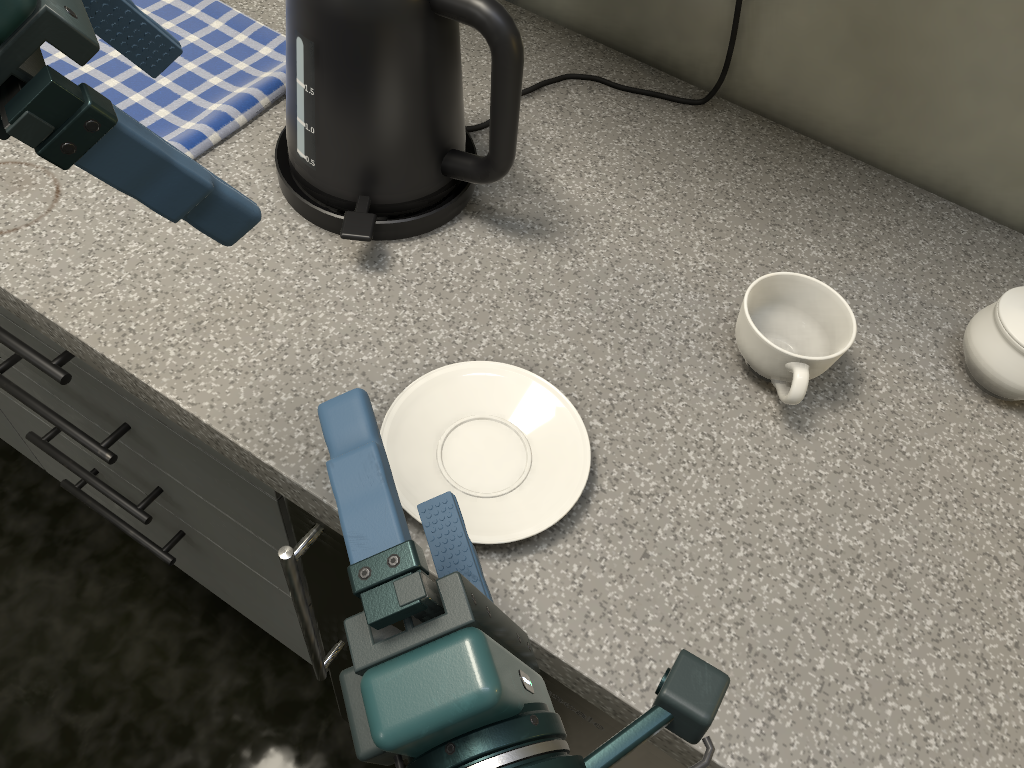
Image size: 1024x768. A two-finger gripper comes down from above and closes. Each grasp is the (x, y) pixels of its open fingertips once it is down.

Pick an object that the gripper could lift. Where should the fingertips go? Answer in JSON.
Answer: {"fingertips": [[721, 321], [808, 398]]}

